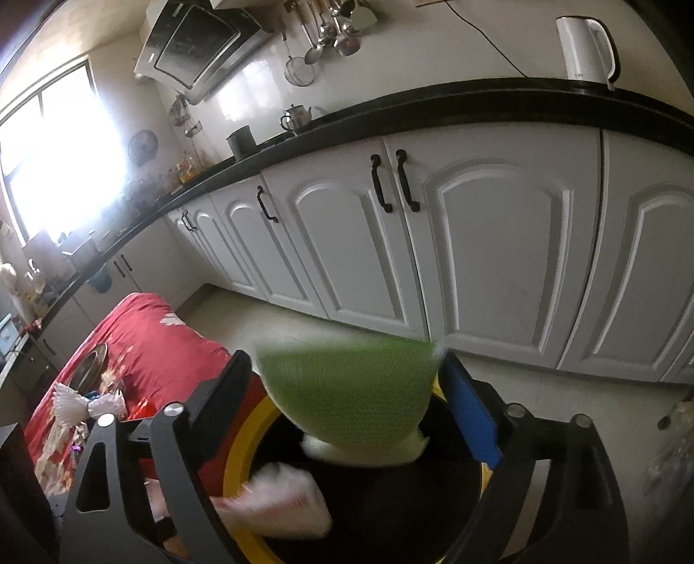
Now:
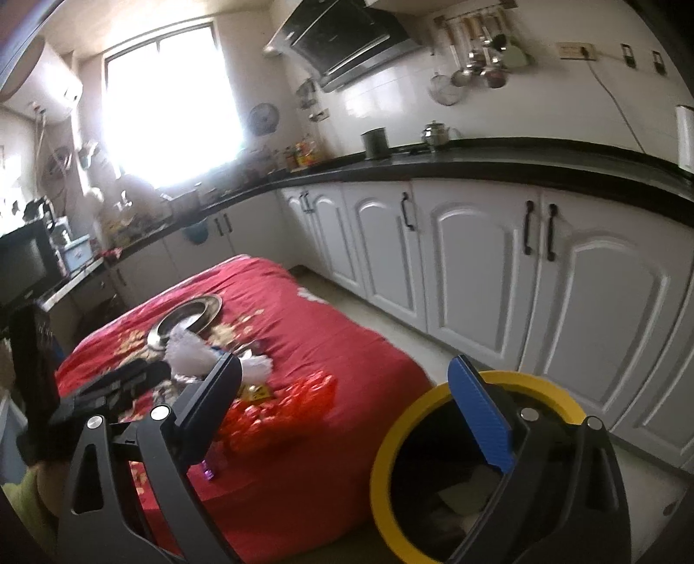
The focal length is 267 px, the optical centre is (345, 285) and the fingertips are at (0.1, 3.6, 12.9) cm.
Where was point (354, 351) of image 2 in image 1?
[192, 368]
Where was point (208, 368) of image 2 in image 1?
[83, 414]
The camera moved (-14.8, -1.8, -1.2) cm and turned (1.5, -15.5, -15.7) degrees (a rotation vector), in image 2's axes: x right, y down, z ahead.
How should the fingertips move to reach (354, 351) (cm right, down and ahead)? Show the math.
Match in image 1: (192, 368)
Lens distortion: too large to triangulate
Depth by eye ≈ 34.1 cm
Right of the camera ≈ 1.2 cm
Down from the camera ≈ 8.7 cm
Offset = (right, down, depth) − fingertips = (1.2, 8.7, 34.1) − (0.1, 3.6, 12.9) = (1.1, 5.1, 21.2) cm
Between the fingers? no
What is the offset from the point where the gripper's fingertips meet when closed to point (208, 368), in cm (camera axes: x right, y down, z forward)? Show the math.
Match in image 1: (83, 414)
Lens distortion: too large to triangulate
Depth by eye ≈ 28.1 cm
Right of the camera ≈ -16.5 cm
Down from the camera ≈ 10.1 cm
Offset = (right, down, depth) − fingertips = (-16.5, 10.1, 28.1) − (0.1, 3.6, 12.9) = (-16.6, 6.5, 15.2) cm
Between the fingers? no
